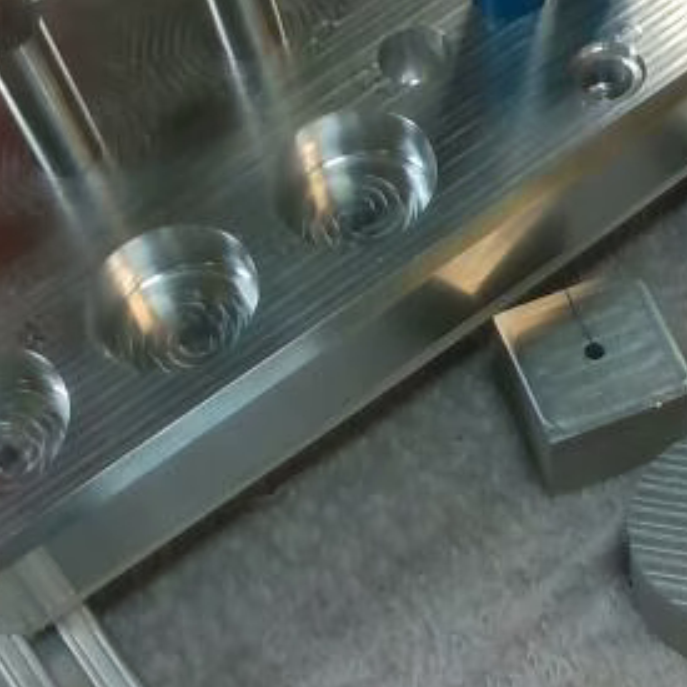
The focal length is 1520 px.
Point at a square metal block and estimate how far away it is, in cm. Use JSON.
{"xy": [603, 380], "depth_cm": 36.3}
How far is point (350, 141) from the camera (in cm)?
37.3
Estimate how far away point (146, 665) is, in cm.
37.4
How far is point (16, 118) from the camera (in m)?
0.36
